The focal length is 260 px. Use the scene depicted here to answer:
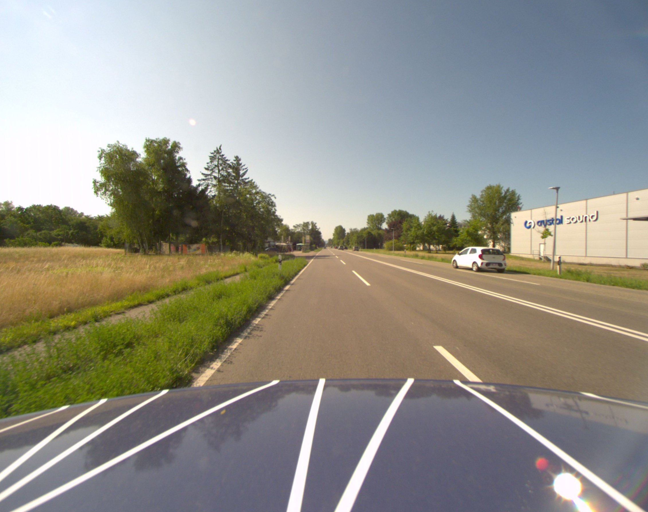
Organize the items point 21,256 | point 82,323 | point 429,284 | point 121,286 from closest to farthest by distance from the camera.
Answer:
point 82,323 < point 121,286 < point 429,284 < point 21,256

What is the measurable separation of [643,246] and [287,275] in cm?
4400

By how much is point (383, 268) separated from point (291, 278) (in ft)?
23.8

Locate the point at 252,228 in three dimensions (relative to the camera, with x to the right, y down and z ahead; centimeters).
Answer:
(-1073, -404, 3879)

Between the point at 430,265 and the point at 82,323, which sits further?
the point at 430,265

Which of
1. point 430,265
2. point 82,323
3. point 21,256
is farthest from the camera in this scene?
point 21,256

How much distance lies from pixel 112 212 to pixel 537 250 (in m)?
67.5

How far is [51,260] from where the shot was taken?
21.9 metres

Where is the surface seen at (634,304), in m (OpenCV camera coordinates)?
(8.66, 1.36, 7.39)

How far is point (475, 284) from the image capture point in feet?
34.9

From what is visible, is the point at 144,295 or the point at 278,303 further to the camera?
the point at 144,295

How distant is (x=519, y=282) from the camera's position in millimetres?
11815

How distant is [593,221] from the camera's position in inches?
1465

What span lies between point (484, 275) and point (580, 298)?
21.5 feet

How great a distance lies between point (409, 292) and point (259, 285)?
16.9 ft

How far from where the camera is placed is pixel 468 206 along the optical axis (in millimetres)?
72039

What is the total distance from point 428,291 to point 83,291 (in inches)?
408

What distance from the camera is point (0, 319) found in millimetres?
5274

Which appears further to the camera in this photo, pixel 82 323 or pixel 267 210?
pixel 267 210

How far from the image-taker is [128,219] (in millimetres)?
36492

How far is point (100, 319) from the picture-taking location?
625 cm

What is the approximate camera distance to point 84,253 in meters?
27.7

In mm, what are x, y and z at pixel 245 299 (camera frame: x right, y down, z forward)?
(-1994, 1105, 6655)
